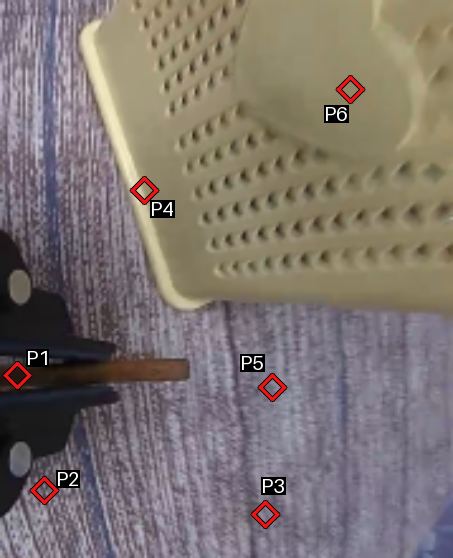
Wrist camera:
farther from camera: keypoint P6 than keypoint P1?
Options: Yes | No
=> No
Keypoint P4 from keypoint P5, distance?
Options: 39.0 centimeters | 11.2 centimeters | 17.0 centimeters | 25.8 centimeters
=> 11.2 centimeters
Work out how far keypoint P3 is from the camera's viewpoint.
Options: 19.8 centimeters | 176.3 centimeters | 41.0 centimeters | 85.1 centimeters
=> 19.8 centimeters
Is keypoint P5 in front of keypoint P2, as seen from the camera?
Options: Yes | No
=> No
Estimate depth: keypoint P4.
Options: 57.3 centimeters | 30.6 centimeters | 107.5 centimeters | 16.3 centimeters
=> 16.3 centimeters
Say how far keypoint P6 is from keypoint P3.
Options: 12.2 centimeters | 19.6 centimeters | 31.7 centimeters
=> 19.6 centimeters
